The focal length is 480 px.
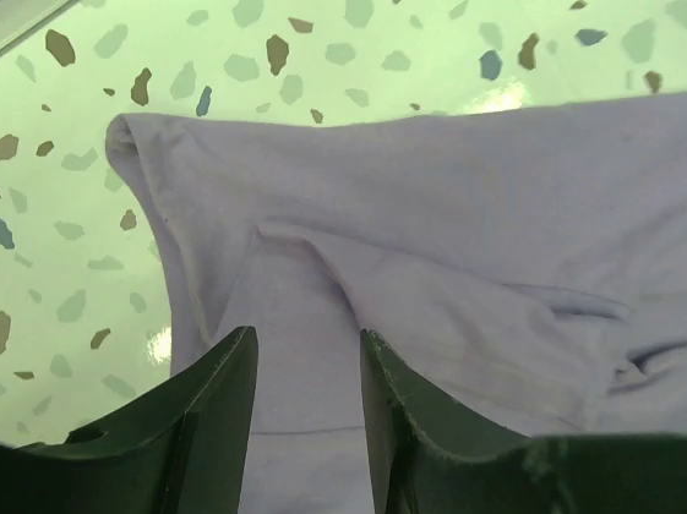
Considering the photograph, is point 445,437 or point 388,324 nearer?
point 445,437

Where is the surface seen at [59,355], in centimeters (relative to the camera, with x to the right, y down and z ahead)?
(-15.3, 5.3, 25.1)

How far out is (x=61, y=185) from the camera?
24.8 cm

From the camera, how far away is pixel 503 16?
10.05 inches

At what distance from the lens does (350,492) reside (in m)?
0.261

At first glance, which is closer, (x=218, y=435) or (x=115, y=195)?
(x=218, y=435)

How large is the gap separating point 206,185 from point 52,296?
102mm

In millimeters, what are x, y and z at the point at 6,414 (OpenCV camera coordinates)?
(-182, 85, 251)

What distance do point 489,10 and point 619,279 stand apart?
16.2 cm

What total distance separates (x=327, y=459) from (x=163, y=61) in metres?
0.230

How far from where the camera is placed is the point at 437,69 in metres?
0.255

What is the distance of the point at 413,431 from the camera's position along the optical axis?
7.2 centimetres

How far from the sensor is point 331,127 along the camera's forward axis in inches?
9.97

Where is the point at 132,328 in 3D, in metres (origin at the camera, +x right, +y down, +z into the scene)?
(-0.113, 0.038, 0.252)

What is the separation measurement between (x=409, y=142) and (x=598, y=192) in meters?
0.107

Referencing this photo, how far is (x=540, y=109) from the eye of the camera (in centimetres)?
25.8

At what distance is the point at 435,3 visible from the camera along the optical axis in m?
0.253

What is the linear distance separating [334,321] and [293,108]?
0.115 metres

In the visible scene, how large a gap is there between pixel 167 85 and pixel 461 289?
0.625 ft

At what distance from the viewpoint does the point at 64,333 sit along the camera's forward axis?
0.822ft

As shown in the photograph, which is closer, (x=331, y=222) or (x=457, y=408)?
(x=457, y=408)

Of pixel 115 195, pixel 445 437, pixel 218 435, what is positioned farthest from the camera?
pixel 115 195

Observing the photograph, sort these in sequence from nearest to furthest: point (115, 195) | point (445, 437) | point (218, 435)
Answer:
point (445, 437)
point (218, 435)
point (115, 195)
